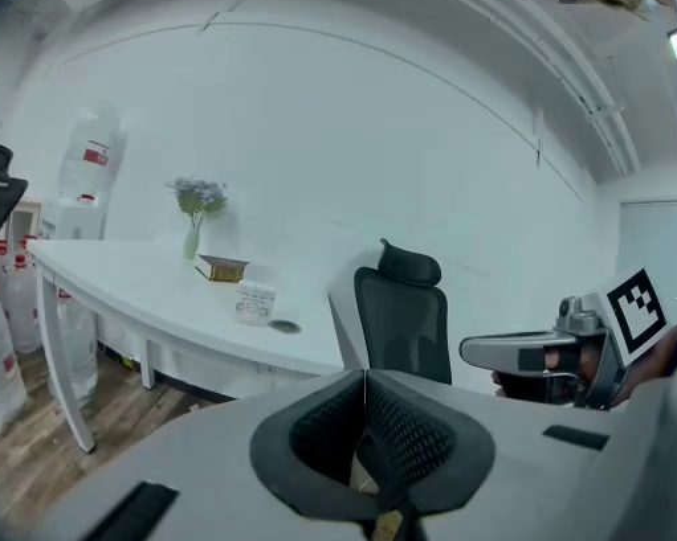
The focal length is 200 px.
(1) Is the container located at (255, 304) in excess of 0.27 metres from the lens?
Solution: yep
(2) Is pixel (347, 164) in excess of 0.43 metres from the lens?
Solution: yep
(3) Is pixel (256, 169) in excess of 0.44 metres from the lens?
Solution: yep
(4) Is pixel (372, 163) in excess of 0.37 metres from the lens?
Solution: yep
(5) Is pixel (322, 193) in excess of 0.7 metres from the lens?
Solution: yep
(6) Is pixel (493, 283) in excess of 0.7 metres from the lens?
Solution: yep
